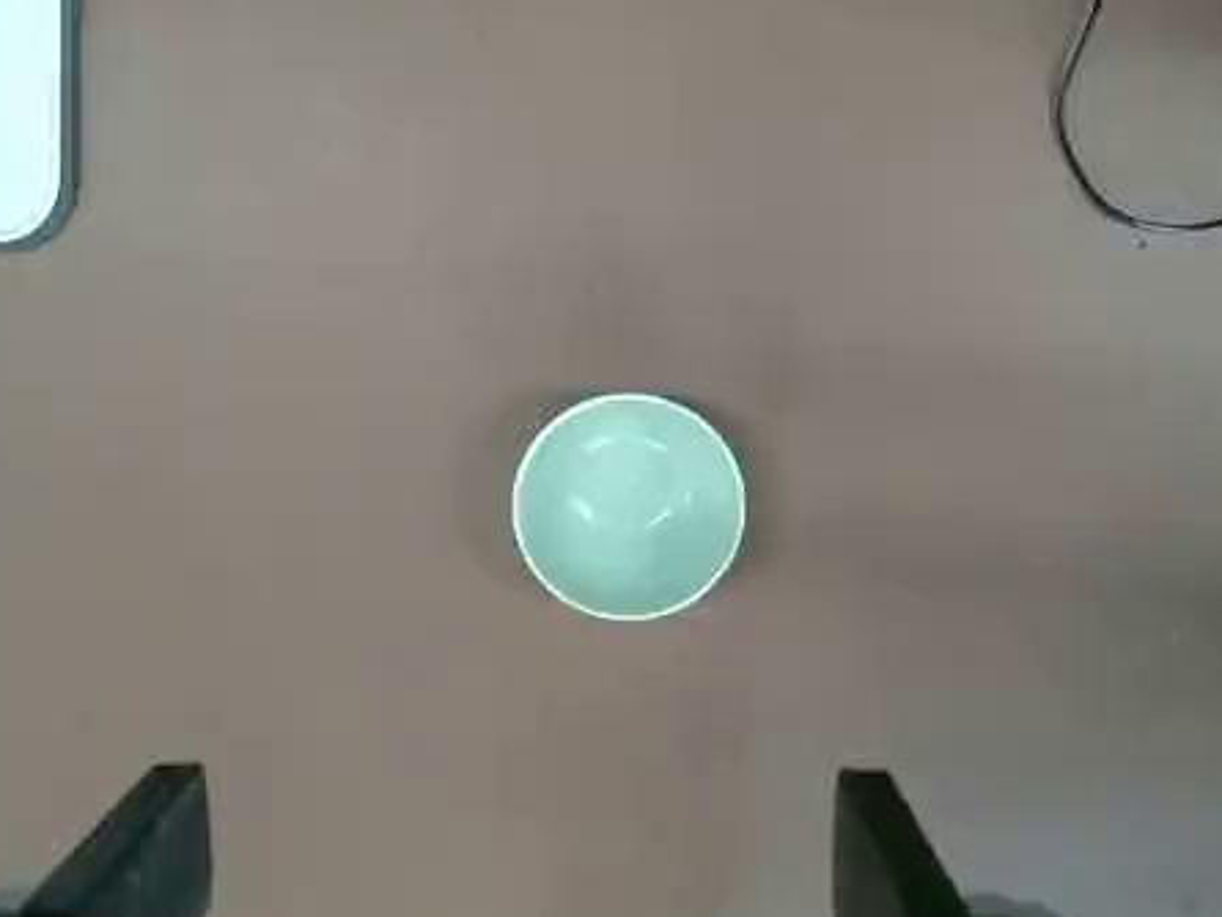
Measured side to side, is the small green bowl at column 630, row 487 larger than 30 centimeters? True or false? False.
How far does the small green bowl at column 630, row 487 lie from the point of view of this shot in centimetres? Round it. 60 centimeters.
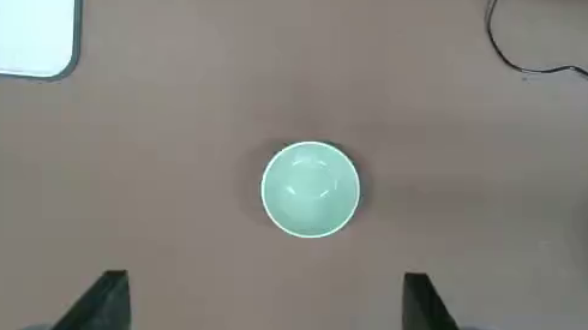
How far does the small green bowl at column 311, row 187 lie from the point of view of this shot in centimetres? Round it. 62 centimeters.
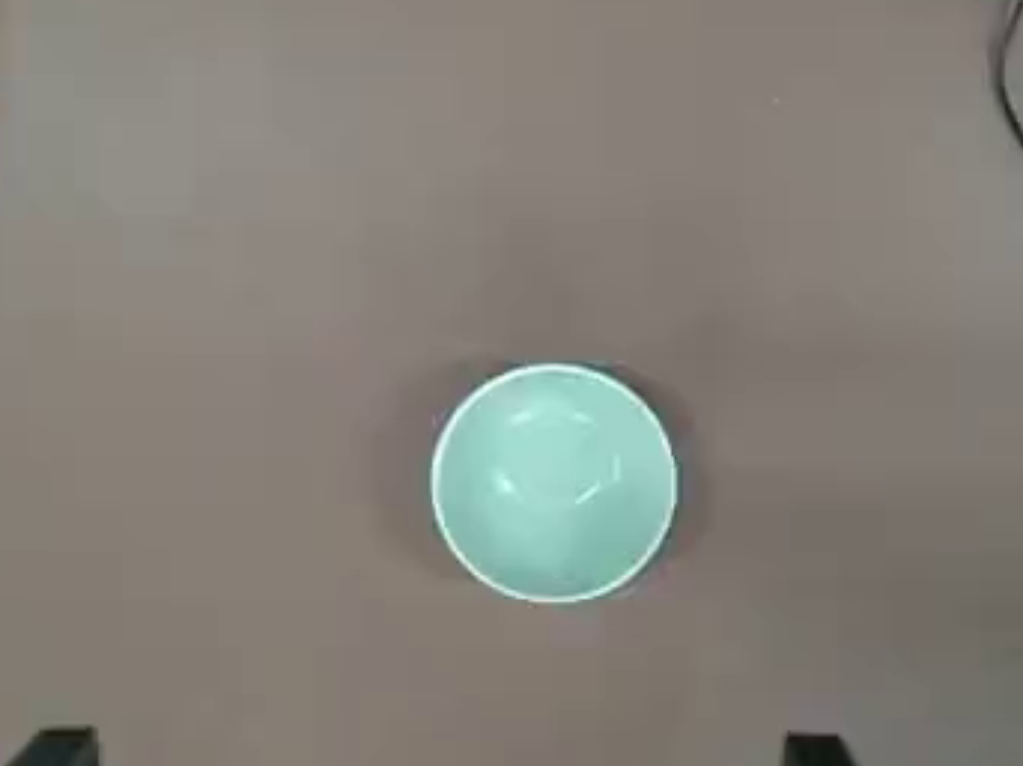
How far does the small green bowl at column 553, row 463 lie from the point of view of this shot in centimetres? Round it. 62 centimeters.
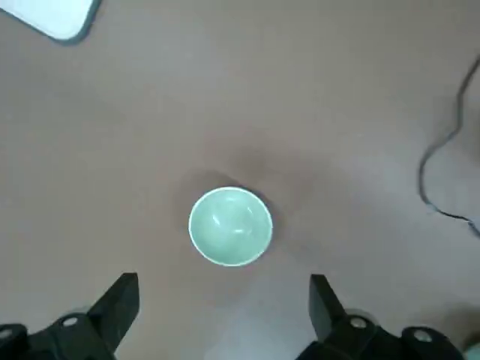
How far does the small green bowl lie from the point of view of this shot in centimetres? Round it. 47 centimeters.
